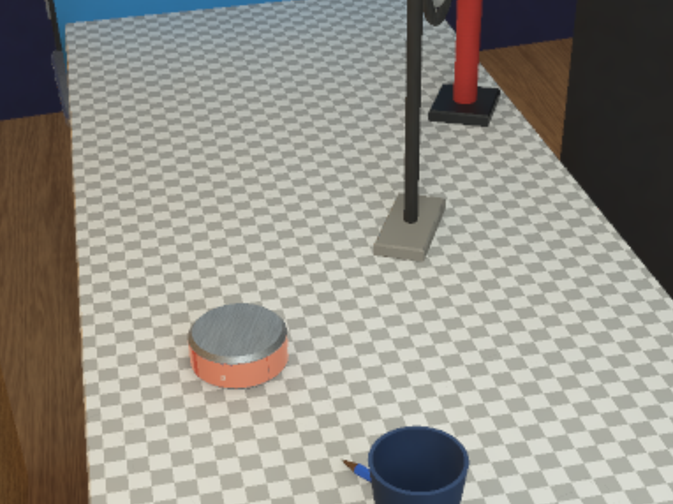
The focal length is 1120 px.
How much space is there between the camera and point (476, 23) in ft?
4.297

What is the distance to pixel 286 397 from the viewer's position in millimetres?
927

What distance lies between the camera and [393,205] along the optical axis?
45.74 inches

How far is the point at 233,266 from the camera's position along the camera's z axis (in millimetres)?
1097

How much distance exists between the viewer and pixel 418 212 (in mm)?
1148

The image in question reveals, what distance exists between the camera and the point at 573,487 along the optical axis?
2.730ft

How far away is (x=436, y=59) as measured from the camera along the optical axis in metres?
1.515

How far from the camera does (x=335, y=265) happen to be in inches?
43.14

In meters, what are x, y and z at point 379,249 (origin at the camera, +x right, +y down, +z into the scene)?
(0.042, -0.002, 1.101)

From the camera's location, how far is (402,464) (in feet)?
2.514
